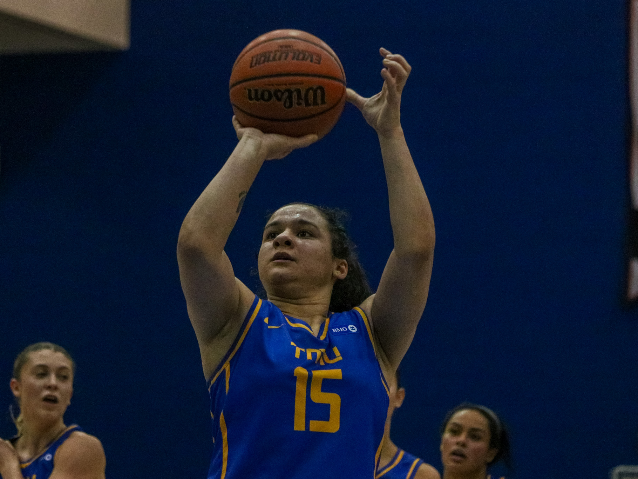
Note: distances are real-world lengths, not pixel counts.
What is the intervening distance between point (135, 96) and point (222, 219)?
8756mm

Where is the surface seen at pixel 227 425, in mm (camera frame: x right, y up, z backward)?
(-229, -466, -4503)

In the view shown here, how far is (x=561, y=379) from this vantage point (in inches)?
444

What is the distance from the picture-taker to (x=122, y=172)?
13009 millimetres

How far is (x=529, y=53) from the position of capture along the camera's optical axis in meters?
11.7

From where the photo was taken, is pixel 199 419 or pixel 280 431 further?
pixel 199 419

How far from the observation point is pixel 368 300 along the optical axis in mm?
5153

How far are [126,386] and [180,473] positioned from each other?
79 cm

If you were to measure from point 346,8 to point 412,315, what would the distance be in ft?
25.4

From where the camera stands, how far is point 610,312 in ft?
36.9

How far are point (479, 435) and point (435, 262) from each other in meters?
3.39

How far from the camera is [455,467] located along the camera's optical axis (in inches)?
328

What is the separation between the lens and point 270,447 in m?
4.37

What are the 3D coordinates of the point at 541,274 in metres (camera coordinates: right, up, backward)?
(1.42, -0.23, -11.49)

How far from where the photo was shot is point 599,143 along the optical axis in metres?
11.4

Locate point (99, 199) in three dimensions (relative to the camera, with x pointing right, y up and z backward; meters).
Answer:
(-1.60, 0.29, -13.08)

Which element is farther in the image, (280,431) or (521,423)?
(521,423)

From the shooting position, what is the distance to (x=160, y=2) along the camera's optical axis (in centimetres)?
1309

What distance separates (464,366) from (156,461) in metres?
2.37

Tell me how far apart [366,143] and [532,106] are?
47.5 inches

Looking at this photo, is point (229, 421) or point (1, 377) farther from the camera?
point (1, 377)
